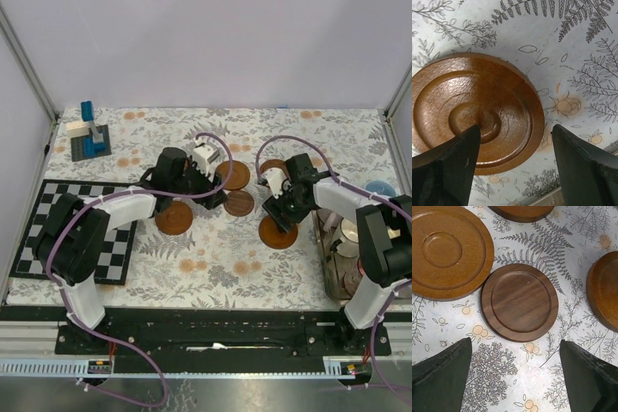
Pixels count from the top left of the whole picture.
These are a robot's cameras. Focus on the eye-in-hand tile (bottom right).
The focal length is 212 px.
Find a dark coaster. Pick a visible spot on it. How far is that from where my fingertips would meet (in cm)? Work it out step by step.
Where the fingertips would meet: pixel (515, 346), depth ≈ 14.9 cm
Dark coaster: pixel (520, 309), depth ≈ 23.4 cm
Forward = object depth − fingertip depth = 23.4 − 14.9 = 8.5 cm
Right of the fingertips ≈ 0.3 cm
Down from the fingertips ≈ -3.0 cm
Straight-line distance = √(forward² + right² + down²) = √(8.5² + 0.3² + (-3.0)²) = 9.0 cm
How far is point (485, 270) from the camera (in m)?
0.225
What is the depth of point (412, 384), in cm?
6.9
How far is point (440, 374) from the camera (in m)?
0.088
